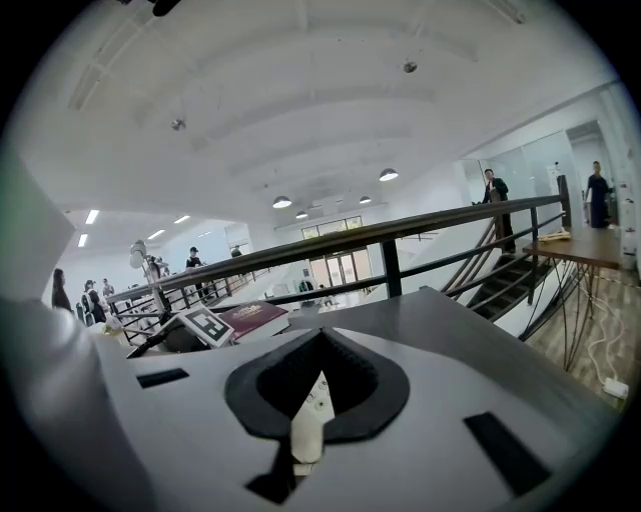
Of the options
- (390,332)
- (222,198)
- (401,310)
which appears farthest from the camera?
(222,198)

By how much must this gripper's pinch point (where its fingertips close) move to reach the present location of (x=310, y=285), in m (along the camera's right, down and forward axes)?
(-0.633, 1.849, 9.181)

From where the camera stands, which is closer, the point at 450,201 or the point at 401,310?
the point at 401,310

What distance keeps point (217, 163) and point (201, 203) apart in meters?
1.304

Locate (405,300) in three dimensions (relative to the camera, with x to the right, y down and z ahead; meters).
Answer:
(0.296, 0.161, 0.483)

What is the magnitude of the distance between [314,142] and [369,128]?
159.8cm

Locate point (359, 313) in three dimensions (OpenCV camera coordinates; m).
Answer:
(0.130, 0.201, 0.493)

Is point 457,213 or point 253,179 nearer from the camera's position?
point 457,213

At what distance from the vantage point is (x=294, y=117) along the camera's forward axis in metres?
2.704

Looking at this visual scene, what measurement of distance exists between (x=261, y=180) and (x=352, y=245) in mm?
5851

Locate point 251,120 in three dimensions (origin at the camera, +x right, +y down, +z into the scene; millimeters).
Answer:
(-1494, -2907, 2450)

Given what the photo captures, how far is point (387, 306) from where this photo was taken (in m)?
0.483

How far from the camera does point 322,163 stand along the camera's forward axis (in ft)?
16.186

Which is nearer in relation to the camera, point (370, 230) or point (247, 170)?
point (370, 230)

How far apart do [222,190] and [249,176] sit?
1.125 m

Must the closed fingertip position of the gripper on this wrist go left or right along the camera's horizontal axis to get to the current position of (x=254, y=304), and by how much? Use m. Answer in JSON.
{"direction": "left", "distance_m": 0.230}

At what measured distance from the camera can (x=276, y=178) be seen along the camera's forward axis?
5.324 meters

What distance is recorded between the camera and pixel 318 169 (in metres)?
5.285

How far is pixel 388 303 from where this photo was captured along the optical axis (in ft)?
1.634

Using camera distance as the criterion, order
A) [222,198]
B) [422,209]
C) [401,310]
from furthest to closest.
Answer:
[422,209], [222,198], [401,310]

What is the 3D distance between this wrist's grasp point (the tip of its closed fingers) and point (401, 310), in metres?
0.442

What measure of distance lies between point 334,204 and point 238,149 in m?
4.730

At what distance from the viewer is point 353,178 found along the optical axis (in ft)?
20.923

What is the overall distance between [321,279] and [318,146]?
7.398 metres

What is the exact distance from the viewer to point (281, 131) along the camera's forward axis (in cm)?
306.5

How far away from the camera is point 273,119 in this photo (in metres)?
2.610

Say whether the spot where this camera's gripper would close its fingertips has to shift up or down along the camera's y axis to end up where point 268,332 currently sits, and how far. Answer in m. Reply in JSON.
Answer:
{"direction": "down", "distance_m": 0.148}
